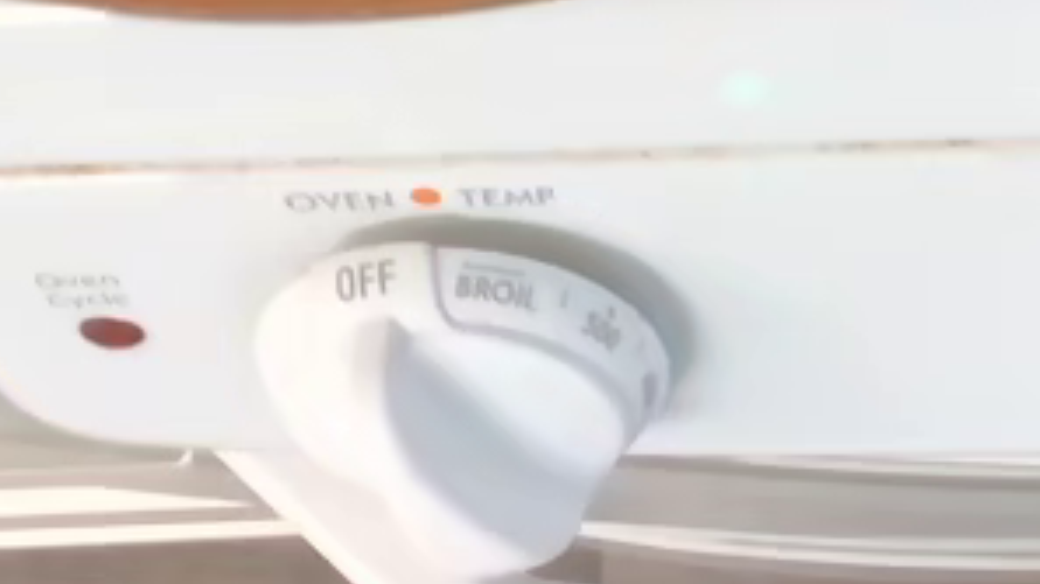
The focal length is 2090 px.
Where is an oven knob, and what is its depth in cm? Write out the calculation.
Location: (456, 372)
Edges: (302, 276), (602, 481)
Apparent size = √((602 − 302)² + (481 − 276)²) = 363 px
Actual size ≈ 5.3 cm
Distance = focal length × actual size / apparent size = 2090 × 5.3 / 363 = 30.5 cm
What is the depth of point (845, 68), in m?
0.270
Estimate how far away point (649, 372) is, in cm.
30.8
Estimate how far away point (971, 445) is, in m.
0.346
